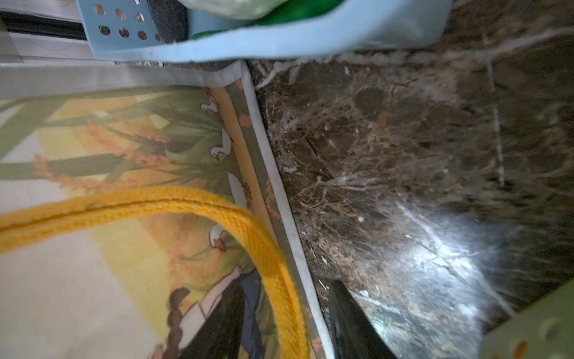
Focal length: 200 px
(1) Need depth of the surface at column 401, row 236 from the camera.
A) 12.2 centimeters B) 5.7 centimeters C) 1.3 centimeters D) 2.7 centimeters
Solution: A) 12.2 centimeters
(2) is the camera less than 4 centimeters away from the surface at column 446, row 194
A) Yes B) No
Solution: B) No
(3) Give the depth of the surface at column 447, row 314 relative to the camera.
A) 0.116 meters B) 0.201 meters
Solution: A) 0.116 meters
